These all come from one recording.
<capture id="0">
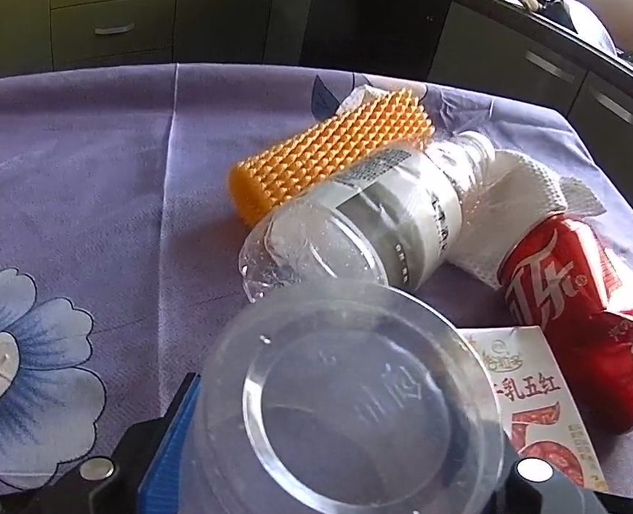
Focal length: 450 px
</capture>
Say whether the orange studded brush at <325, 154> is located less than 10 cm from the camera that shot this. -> nope
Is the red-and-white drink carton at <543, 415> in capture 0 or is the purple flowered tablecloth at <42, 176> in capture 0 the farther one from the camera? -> The purple flowered tablecloth, it's more distant.
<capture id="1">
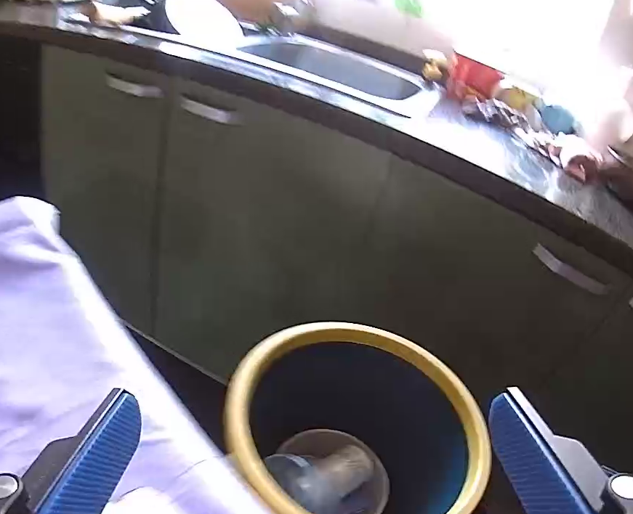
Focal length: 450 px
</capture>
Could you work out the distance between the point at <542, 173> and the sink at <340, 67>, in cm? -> It comes to 56.7 cm.
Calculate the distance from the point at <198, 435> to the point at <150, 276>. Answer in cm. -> Around 82.4 cm, point to point.
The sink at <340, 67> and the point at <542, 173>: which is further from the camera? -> That's the sink at <340, 67>.
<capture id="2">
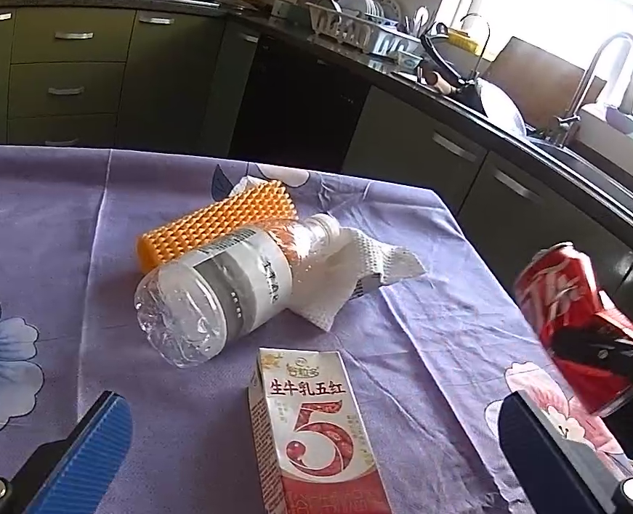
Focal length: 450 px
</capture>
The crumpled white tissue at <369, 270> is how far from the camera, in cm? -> Roughly 32.7 cm from the viewpoint.
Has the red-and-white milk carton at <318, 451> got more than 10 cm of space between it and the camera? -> yep
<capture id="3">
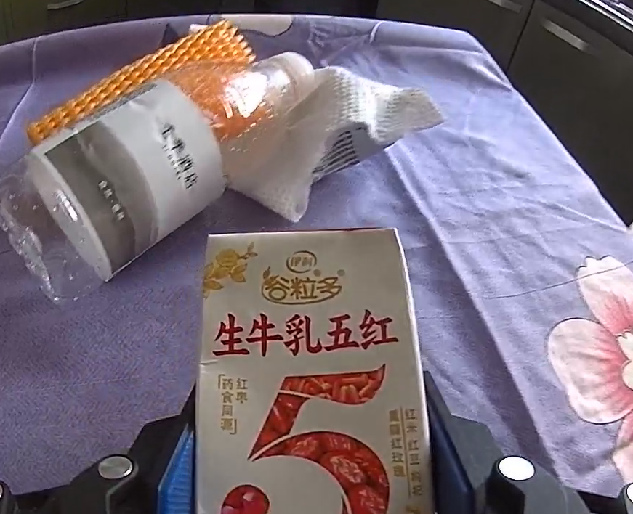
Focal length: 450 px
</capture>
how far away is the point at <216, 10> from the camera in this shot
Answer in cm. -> Looks like 165.2 cm.
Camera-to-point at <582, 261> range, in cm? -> 24.6 cm or so.
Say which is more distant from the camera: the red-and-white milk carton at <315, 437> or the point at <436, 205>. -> Probably the point at <436, 205>.
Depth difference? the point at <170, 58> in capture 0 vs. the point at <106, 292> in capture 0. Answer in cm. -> 137.4 cm farther.
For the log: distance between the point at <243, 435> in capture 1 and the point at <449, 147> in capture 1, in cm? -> Roughly 47.9 cm.
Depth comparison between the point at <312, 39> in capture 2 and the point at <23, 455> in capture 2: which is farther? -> I think the point at <312, 39> in capture 2.
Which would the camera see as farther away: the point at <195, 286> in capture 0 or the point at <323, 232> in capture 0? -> The point at <195, 286> in capture 0 is the more distant one.
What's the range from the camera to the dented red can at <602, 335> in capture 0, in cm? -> That's 17.1 cm.
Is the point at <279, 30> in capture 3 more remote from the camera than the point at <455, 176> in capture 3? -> yep
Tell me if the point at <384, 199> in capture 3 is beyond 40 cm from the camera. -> nope
